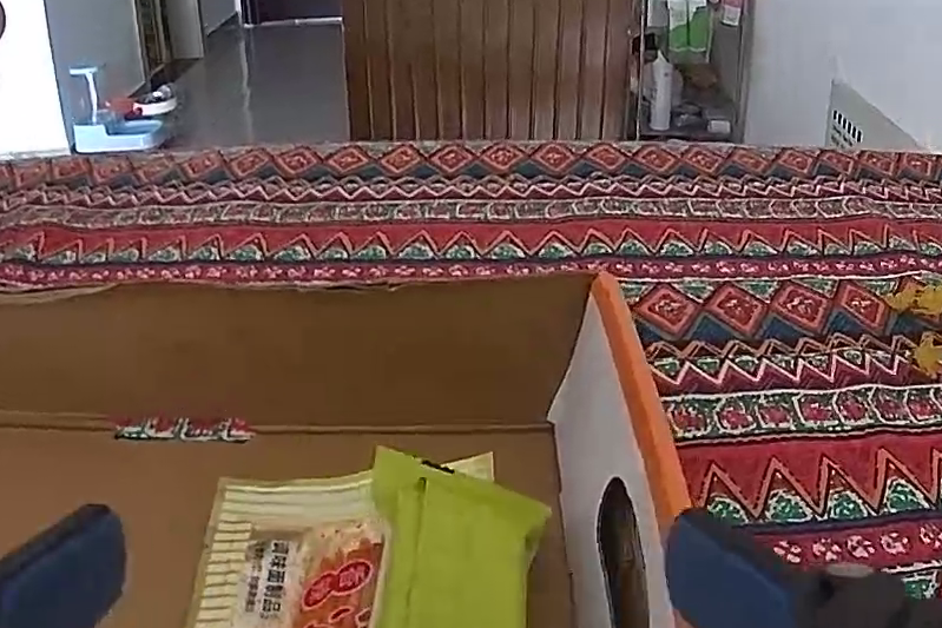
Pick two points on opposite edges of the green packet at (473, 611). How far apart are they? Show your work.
Actual span ≈ 3.7 cm
Opposite edges: (377, 603), (526, 616)
Apparent span = √((526 − 377)² + (616 − 603)²) = 150 px
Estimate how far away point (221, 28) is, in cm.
435.7
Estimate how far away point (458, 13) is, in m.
1.093
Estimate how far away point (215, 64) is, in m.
3.873
